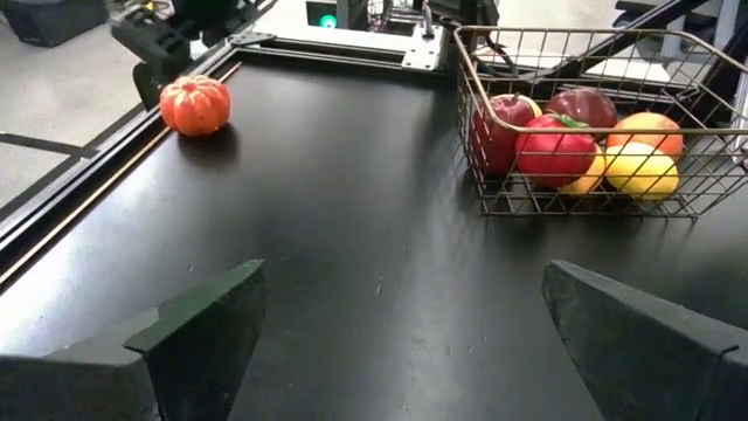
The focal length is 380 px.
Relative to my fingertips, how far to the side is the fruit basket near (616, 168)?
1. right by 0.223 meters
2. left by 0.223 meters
1.
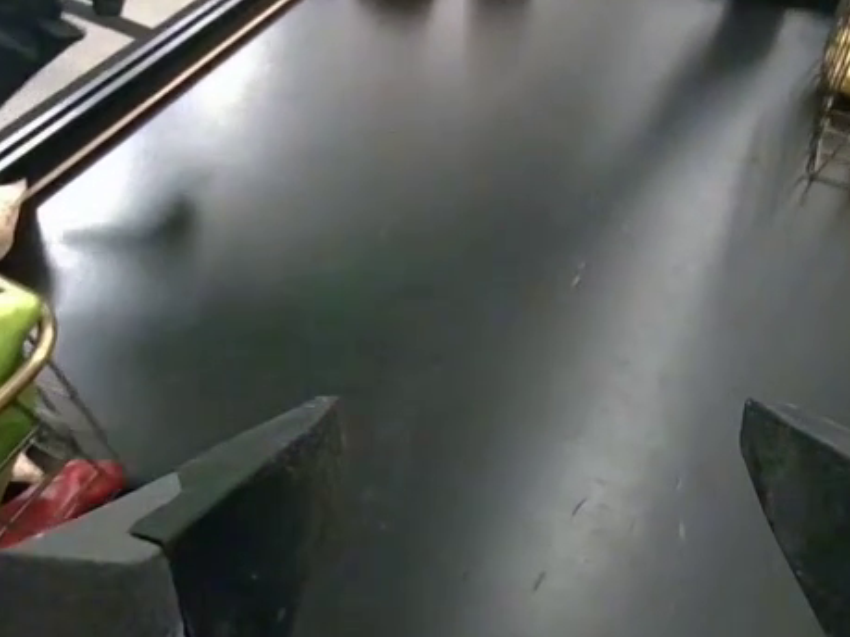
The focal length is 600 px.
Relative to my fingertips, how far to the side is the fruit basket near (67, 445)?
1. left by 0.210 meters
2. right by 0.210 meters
1.
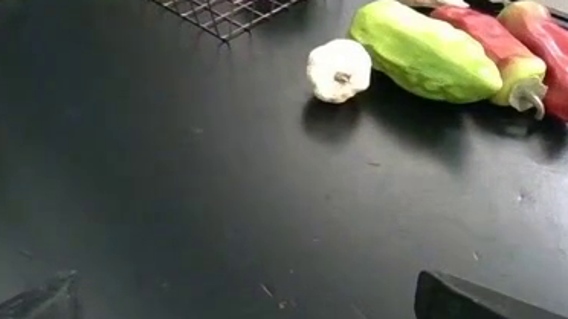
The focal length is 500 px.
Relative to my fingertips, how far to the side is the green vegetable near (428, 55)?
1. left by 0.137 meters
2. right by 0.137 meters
2.
